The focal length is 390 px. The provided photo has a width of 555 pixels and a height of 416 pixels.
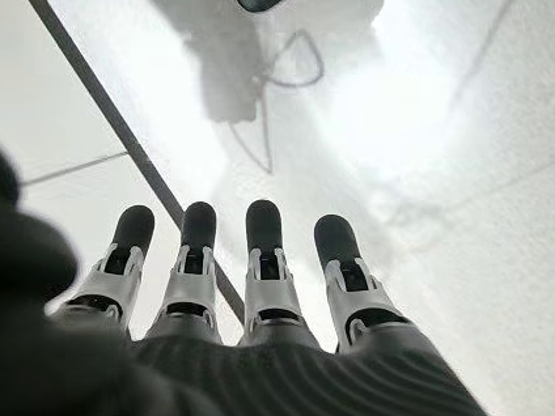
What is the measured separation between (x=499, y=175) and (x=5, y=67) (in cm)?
58.4

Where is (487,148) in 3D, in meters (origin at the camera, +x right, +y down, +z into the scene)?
(0.254, -0.073, 0.548)

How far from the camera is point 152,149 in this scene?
0.577 m

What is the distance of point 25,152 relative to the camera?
0.313 metres

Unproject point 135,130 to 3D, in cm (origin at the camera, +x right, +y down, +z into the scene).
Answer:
(-21.5, -12.1, 57.1)

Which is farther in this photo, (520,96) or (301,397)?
(520,96)

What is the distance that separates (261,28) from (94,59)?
0.246 m

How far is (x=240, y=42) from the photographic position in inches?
20.80

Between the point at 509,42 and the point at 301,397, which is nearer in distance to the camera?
the point at 301,397

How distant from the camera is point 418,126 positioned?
0.547m

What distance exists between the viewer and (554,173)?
547 mm

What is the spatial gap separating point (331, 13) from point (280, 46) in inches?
2.74

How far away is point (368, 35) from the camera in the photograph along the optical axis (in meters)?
0.520

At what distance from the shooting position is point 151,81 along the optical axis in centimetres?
55.0

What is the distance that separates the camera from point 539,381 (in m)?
0.613

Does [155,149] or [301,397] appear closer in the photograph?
[301,397]

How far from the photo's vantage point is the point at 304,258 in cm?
60.4

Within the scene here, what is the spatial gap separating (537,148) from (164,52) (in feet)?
1.603

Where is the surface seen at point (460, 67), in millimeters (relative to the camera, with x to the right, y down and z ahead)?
(212, -168, 525)

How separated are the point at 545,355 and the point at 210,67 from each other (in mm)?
607

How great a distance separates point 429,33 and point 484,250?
0.288 metres
